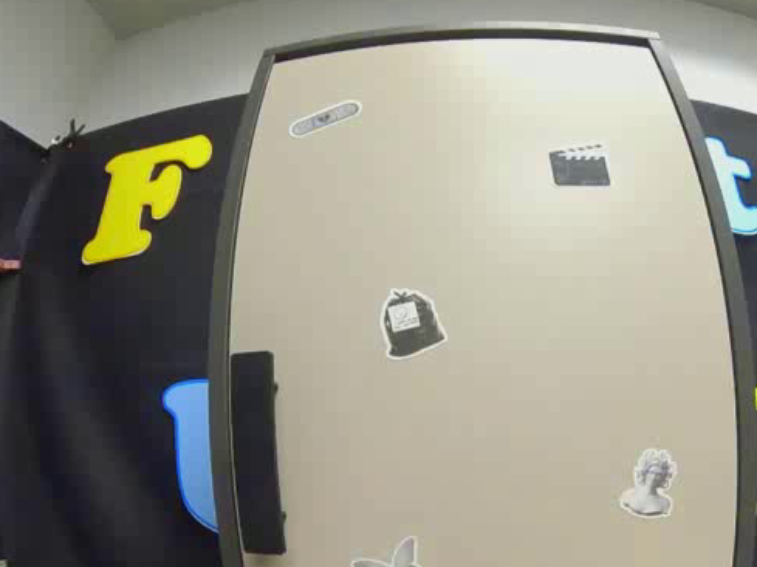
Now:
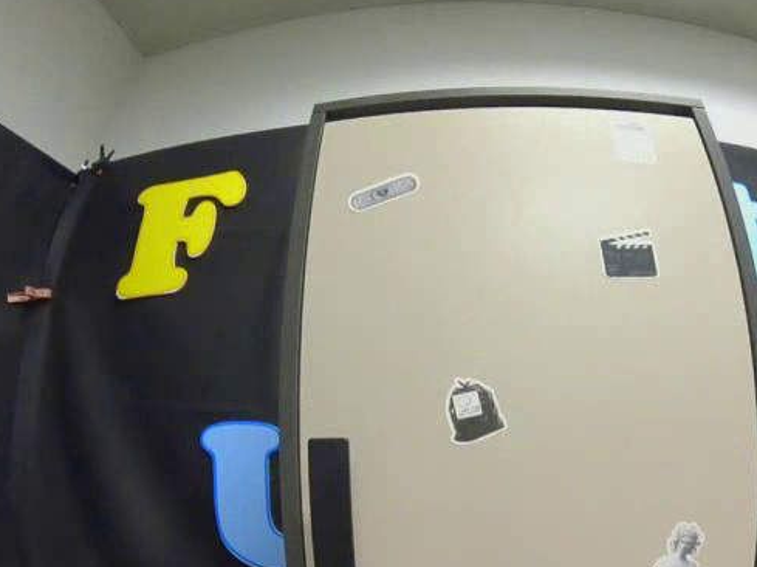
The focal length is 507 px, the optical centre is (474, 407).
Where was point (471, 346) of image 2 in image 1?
[411, 261]
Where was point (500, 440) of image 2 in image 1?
[441, 356]
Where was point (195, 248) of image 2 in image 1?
[160, 210]
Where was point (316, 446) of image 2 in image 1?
[238, 363]
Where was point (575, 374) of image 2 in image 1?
[521, 286]
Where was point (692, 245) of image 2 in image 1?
[649, 157]
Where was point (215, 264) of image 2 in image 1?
[179, 225]
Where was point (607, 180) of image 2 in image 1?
[557, 99]
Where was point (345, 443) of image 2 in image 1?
[269, 358]
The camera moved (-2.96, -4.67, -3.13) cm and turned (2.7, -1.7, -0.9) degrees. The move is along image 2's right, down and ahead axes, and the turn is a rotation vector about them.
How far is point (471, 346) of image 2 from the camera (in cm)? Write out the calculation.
Same point in image 1: (411, 261)
Lens distortion: too large to triangulate
Estimated depth ≈ 35.4 cm
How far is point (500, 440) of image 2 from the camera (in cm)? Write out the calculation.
Same point in image 1: (441, 356)
Lens distortion: too large to triangulate
Estimated depth ≈ 34.7 cm
